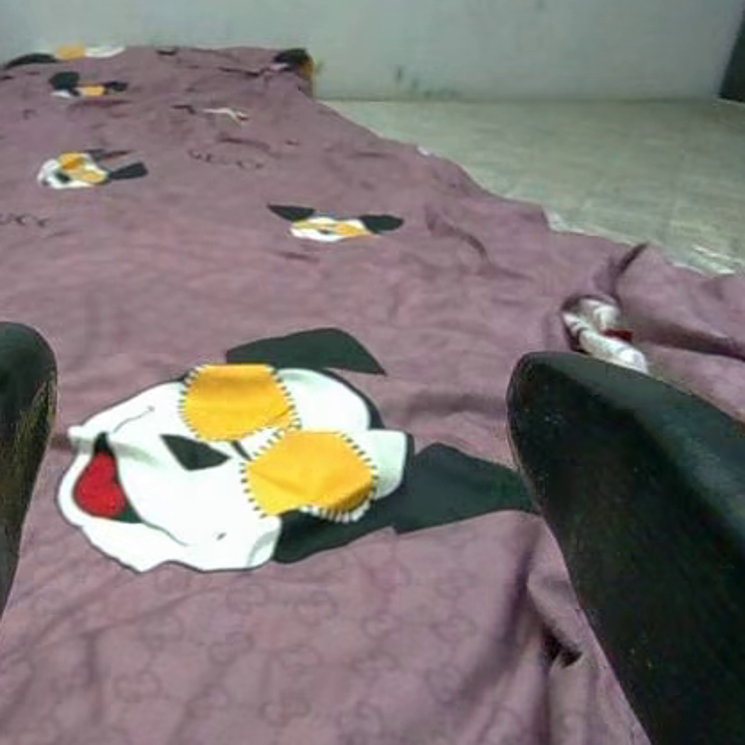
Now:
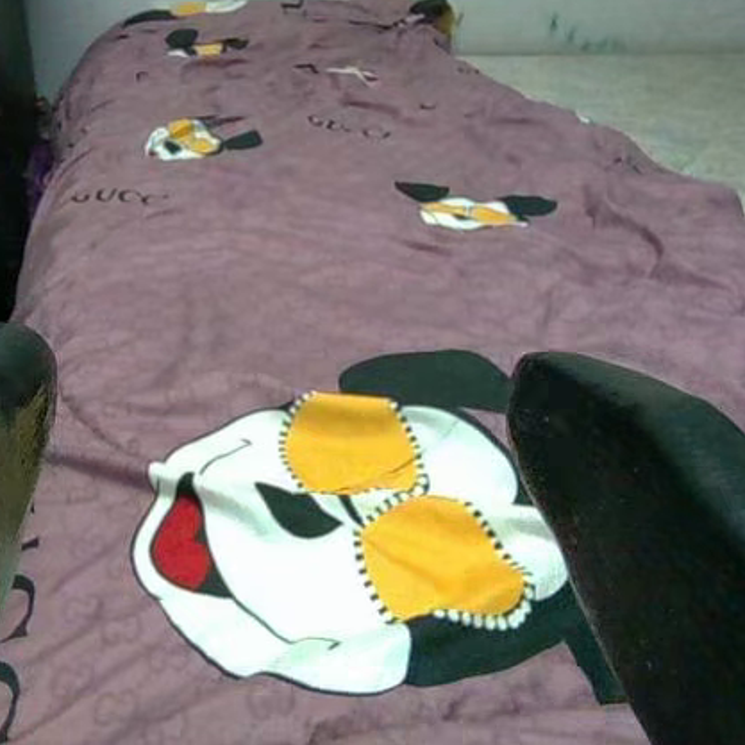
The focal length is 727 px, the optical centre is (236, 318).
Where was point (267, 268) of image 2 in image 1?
[158, 276]
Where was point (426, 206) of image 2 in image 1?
[294, 224]
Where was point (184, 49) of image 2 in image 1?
[68, 90]
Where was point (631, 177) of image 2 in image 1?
[463, 199]
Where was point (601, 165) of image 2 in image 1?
[439, 189]
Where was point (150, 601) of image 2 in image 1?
[74, 529]
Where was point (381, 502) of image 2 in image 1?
[264, 442]
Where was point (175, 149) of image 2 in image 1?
[66, 179]
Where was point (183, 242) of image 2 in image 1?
[80, 256]
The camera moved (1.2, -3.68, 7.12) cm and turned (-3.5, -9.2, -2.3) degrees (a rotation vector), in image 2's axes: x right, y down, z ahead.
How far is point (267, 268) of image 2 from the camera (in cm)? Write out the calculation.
Same point in image 1: (158, 276)
Lens distortion: small
Without the rotation = (158, 276) rotated by (3.5, 9.2, 2.3) degrees = (278, 231)
Disparity in y = 231 - 268 = -37 px
Pixels from centre = 231 - 318 = -87 px
Depth = (focal length * move down - pixels from centre * move ahead) / disparity = (727 * (-3.68) - (-87) * 7.12) / (-37) = (-2675.36 - (-619.44)) / (-37) = -2055.92 / (-37) = 55.6 cm
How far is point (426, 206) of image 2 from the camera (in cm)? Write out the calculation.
Same point in image 1: (294, 224)
Lens distortion: small
Without the rotation = (294, 224) rotated by (3.5, 9.2, 2.3) degrees = (420, 180)
Disparity in y = 180 - 206 = -26 px
Pixels from centre = 180 - 318 = -138 px
Depth = (focal length * move down - pixels from centre * move ahead) / disparity = (727 * (-3.68) - (-138) * 7.12) / (-26) = (-2675.36 - (-982.56)) / (-26) = -1692.8 / (-26) = 65.1 cm
